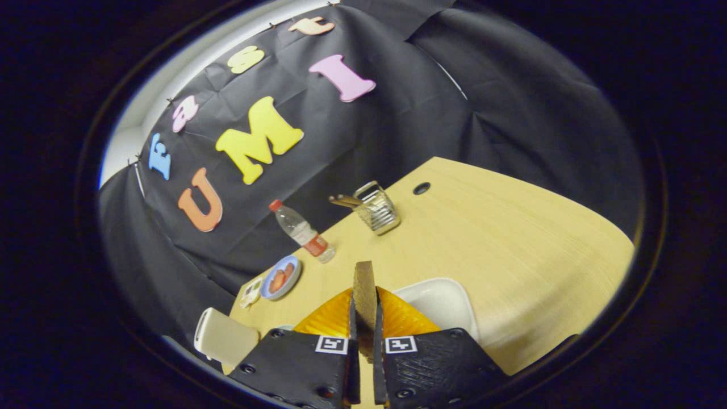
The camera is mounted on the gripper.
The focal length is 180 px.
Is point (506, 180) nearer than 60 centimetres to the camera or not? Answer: yes
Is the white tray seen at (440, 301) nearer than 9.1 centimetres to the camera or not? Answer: no
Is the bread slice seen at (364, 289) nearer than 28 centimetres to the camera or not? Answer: yes
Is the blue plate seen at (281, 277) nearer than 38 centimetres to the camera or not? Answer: no
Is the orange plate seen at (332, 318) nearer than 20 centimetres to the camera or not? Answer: yes
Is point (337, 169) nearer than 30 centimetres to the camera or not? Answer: no
